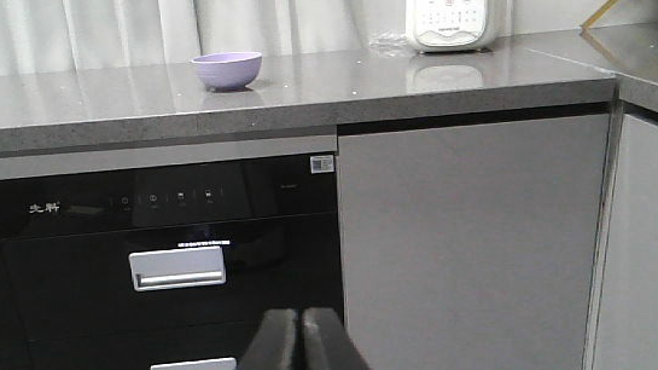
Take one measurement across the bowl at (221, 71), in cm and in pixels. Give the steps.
True size ≈ 11.4 cm
Edge pixels: (196, 71), (258, 71)
Apparent size = 258 − 196 = 62 px
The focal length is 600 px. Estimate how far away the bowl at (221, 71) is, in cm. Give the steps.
Distance = focal length × true size / apparent size = 600 × 11.4 / 62 = 110.3 cm
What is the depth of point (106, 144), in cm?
98.2
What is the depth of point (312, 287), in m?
1.10
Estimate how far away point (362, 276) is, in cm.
109.8
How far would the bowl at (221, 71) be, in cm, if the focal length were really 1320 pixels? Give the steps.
Distance = focal length × true size / apparent size = 1320 × 11.4 / 62 = 242.7 cm
